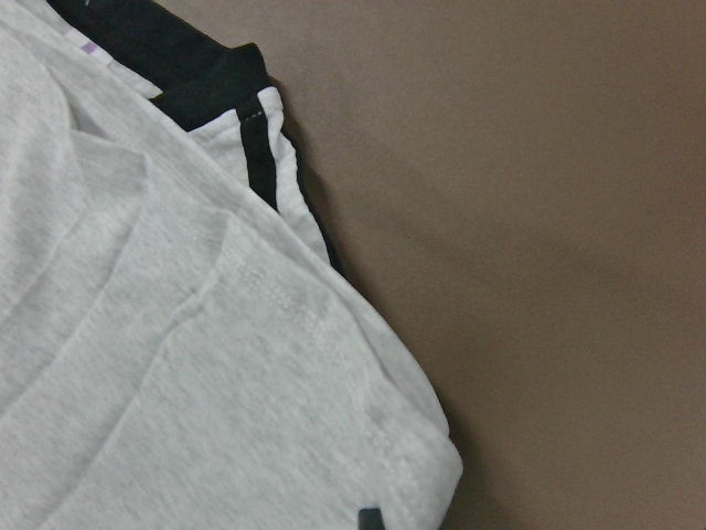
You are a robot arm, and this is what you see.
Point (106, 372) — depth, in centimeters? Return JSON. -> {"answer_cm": 20.0}
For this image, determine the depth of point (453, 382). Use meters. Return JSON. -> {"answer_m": 0.187}
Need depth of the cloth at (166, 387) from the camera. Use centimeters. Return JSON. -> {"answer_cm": 19.4}
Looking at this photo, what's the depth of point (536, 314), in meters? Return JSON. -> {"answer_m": 0.184}
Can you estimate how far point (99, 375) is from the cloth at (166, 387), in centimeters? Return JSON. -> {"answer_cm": 2.9}
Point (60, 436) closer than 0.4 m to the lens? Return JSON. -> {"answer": true}
